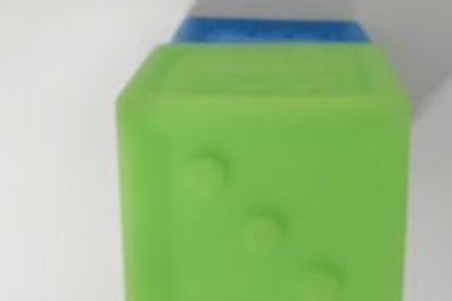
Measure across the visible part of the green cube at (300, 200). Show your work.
Real size ≈ 5.3 cm
Edges: (122, 200), (404, 200)
Size in the image = 404 - 122 = 282 px
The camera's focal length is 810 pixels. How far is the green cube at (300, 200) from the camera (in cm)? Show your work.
Depth = focal length · real size / size in the image = 810 · 5.3 / 282 = 15.2 cm
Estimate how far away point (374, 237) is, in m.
0.155
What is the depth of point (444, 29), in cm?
24.8
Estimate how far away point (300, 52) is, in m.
0.193
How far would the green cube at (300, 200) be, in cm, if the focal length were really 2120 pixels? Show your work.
Depth = focal length · real size / size in the image = 2120 · 5.3 / 282 = 39.8 cm
